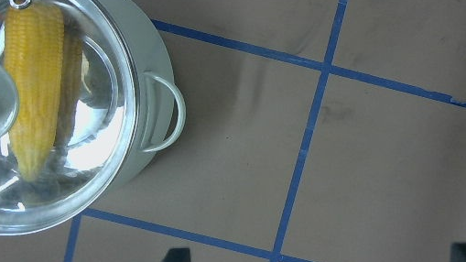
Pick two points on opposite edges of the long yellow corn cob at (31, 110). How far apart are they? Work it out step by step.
Actual size ≈ 16.7 cm
Opposite edges: (30, 180), (34, 1)
Apparent size = √((34 - 30)² + (180 - 1)²) = 179 px
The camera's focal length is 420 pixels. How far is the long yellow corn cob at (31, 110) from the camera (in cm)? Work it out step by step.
Distance = focal length · actual size / apparent size = 420 · 16.7 / 179 = 39.2 cm
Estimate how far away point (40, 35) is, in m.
0.403
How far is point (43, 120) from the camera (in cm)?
40.6
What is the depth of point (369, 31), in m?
0.494
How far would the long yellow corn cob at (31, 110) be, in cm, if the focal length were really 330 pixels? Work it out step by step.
Distance = focal length · actual size / apparent size = 330 · 16.7 / 179 = 30.8 cm
